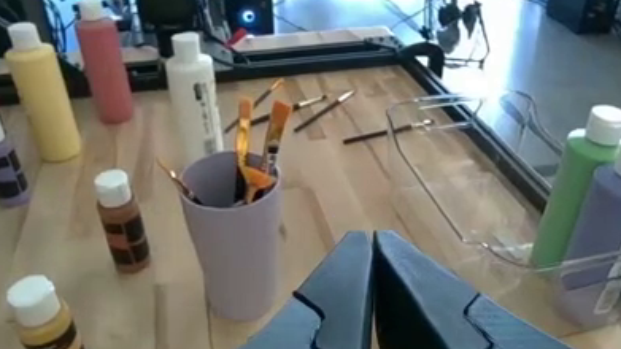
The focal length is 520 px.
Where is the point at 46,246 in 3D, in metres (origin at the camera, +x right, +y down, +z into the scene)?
(-0.259, 0.071, 0.516)

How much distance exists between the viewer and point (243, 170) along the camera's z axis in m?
0.400

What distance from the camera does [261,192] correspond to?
41.2 centimetres

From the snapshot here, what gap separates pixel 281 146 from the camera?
2.175ft

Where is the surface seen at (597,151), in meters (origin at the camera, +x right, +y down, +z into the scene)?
(0.224, -0.018, 0.390)

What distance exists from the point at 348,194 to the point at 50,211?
1.058 feet

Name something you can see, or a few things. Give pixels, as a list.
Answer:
- clear bin [526,229]

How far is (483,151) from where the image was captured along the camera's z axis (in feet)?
2.134

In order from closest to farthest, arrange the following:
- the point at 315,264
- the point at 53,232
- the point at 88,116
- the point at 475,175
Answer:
the point at 315,264 < the point at 53,232 < the point at 475,175 < the point at 88,116

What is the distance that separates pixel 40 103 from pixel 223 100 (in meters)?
0.251

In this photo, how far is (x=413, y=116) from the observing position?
0.729 meters

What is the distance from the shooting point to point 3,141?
534 mm

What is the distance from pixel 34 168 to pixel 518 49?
291.9 cm

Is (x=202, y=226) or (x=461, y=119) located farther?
(x=461, y=119)

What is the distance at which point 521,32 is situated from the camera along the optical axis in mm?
3211

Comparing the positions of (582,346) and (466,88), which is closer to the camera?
(582,346)

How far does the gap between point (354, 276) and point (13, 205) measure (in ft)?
1.915

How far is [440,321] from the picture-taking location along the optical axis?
67mm
